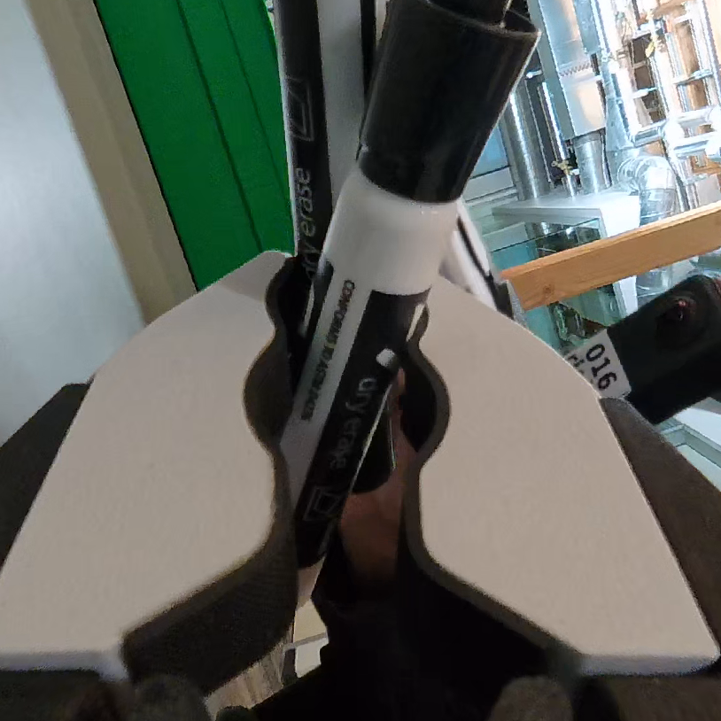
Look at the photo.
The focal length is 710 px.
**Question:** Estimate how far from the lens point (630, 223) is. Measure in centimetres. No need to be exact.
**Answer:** 444 cm.

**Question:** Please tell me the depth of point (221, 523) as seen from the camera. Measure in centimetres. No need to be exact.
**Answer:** 8 cm.

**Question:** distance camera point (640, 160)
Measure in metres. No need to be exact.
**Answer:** 4.19 m.

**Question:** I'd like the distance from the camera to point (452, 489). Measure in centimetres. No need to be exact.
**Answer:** 8 cm.

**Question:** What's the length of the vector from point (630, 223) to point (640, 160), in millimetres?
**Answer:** 416 mm.

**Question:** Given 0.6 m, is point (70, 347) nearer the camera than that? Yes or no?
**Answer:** Yes.

